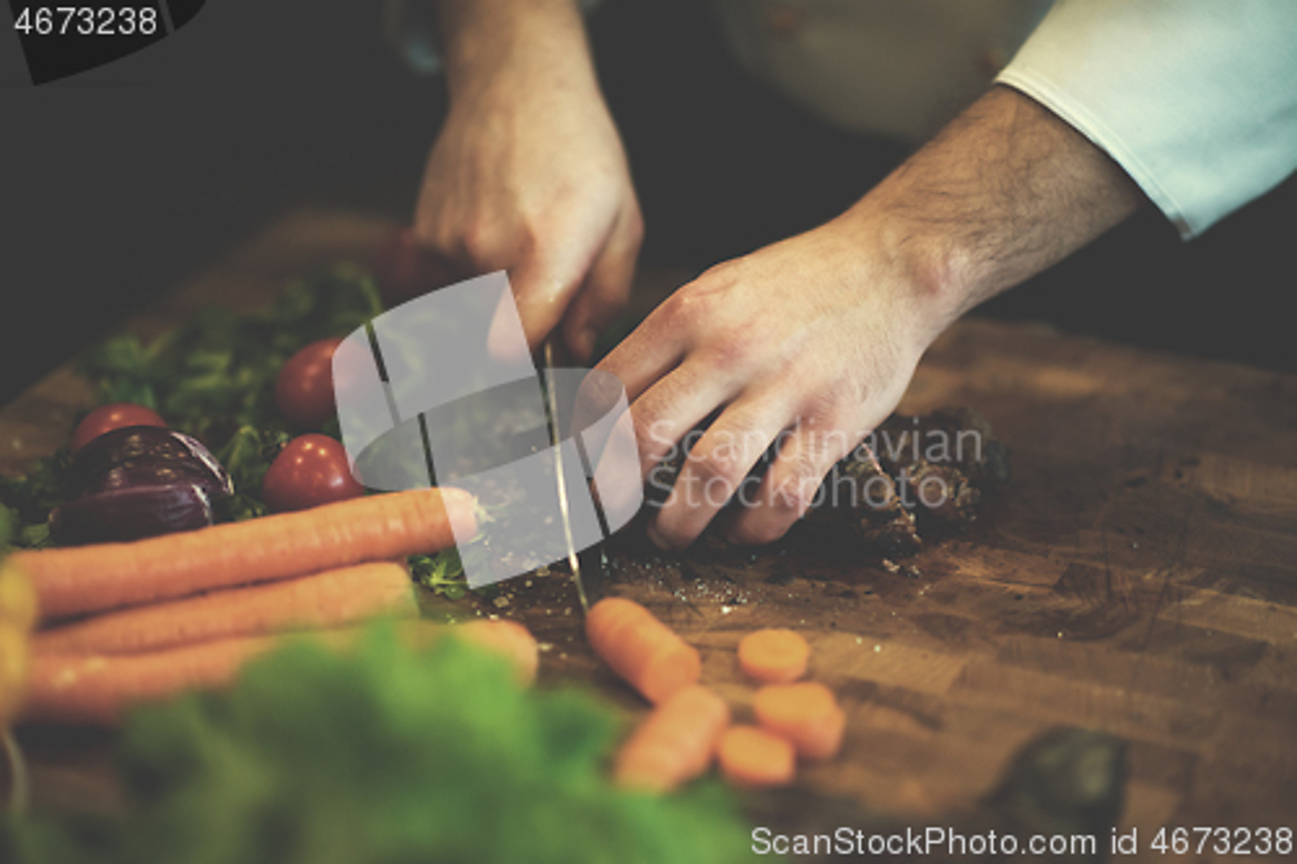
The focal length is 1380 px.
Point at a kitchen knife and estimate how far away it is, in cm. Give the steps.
Pixel: (566, 496)
Endpoints: (546, 341), (587, 611)
Size in the image = sqrt((587 - 546)**2 + (611 - 341)**2) = 273 px
Real size ~ 10.7 cm
Distance from the camera = focal length * real size / size in the image = 1380 * 10.7 / 273 = 54.1 cm
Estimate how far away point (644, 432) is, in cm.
52.9
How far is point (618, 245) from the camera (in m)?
0.64
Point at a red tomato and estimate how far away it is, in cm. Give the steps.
Pixel: (309, 476)
Endpoints: (263, 489), (346, 465)
Size in the image = sqrt((346 - 263)**2 + (489 - 465)**2) = 86 px
Real size ~ 3.6 cm
Distance from the camera = focal length * real size / size in the image = 1380 * 3.6 / 86 = 57.8 cm
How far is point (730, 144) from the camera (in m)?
0.77
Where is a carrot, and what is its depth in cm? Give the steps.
Pixel: (208, 668)
Endpoints: (27, 694), (525, 631)
Size in the image = sqrt((525 - 27)**2 + (694 - 631)**2) = 502 px
Real size ~ 17.3 cm
Distance from the camera = focal length * real size / size in the image = 1380 * 17.3 / 502 = 47.6 cm
